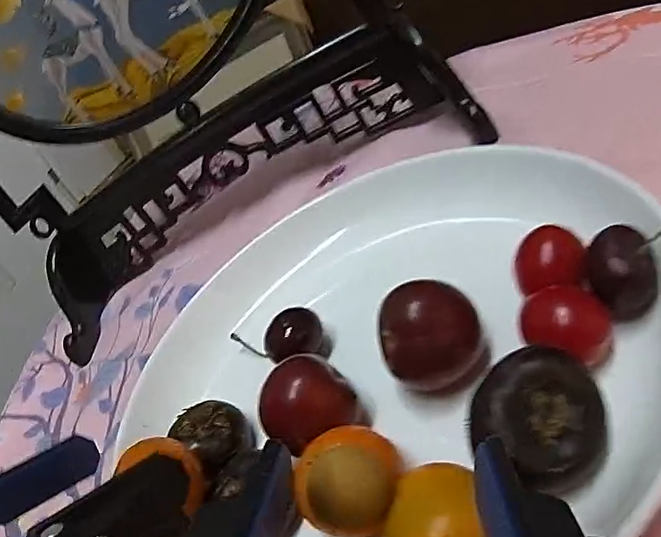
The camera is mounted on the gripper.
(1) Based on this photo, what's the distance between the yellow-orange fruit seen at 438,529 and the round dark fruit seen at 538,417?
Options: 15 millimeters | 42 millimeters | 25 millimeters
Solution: 42 millimeters
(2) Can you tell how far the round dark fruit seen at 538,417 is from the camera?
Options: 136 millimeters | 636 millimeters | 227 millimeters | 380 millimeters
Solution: 136 millimeters
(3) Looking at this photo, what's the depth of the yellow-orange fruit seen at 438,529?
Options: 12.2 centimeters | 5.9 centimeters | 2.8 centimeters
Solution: 12.2 centimeters
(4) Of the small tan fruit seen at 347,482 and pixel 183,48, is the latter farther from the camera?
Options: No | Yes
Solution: Yes
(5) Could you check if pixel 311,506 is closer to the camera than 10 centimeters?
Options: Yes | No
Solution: No
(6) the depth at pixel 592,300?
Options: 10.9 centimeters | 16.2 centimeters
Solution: 16.2 centimeters
